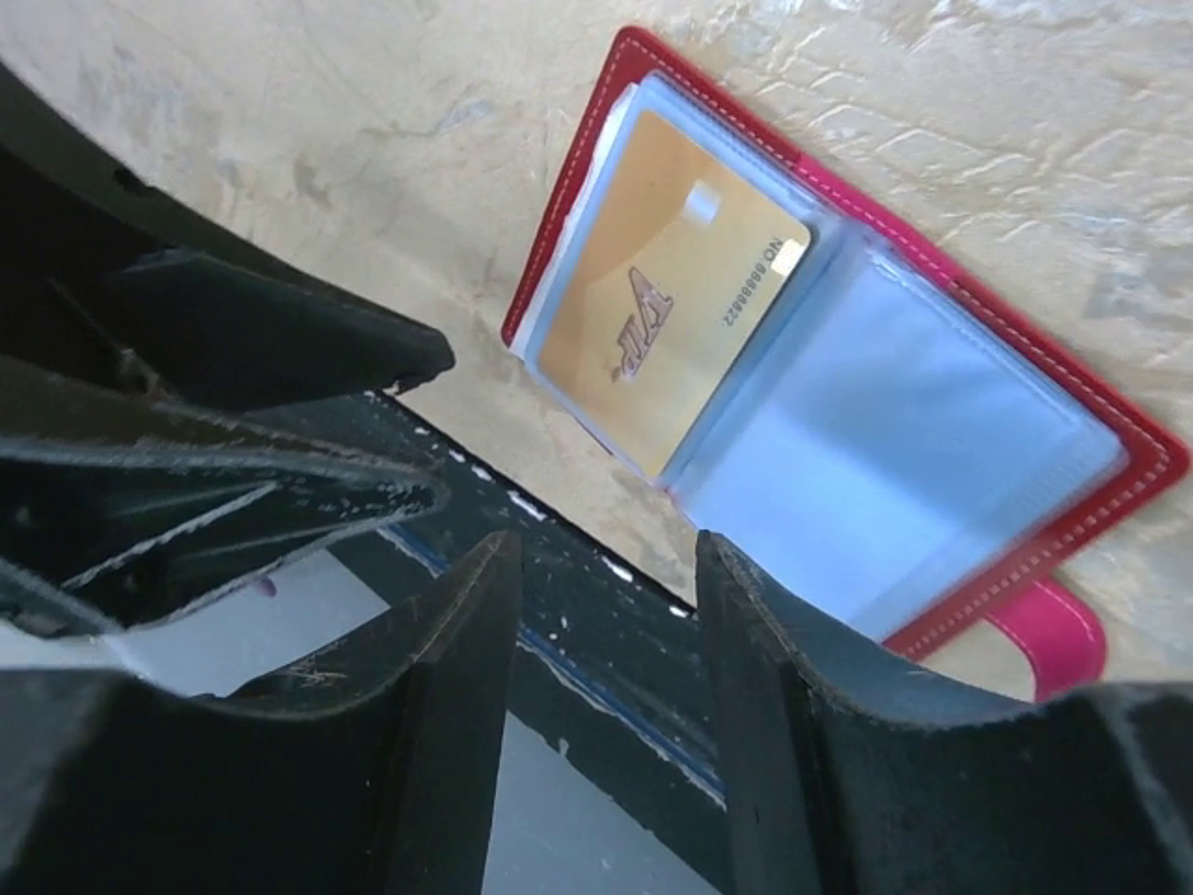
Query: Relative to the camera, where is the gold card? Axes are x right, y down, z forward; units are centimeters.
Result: [2.0, -5.1, 18.2]
